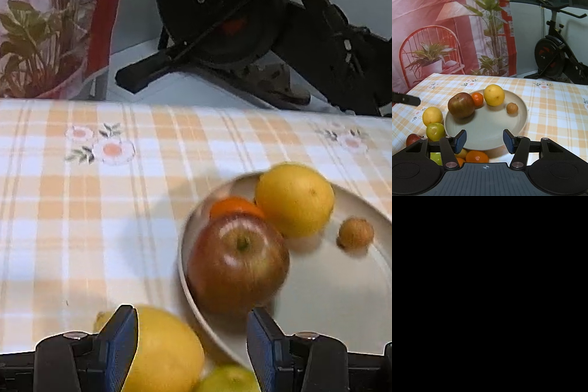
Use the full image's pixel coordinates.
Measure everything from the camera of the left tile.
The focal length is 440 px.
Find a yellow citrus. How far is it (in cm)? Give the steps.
Position in the image: (295, 201)
Edges: (268, 170), (324, 226)
Apparent size = √((324 − 268)² + (226 − 170)²) = 79 px
Real size ≈ 5.9 cm
Depth = focal length × real size / apparent size = 440 × 5.9 / 79 = 32.9 cm
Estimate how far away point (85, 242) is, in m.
0.311
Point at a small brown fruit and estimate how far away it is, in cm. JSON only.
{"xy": [356, 234], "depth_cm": 33.4}
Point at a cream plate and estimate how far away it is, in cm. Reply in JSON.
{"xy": [364, 297], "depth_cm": 31.5}
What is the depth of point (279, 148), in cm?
43.9
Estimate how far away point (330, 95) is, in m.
1.265
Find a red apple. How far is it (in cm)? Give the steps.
Position in the image: (238, 265)
Edges: (189, 284), (283, 240)
Apparent size = √((283 − 189)² + (284 − 240)²) = 104 px
Real size ≈ 6.3 cm
Depth = focal length × real size / apparent size = 440 × 6.3 / 104 = 26.7 cm
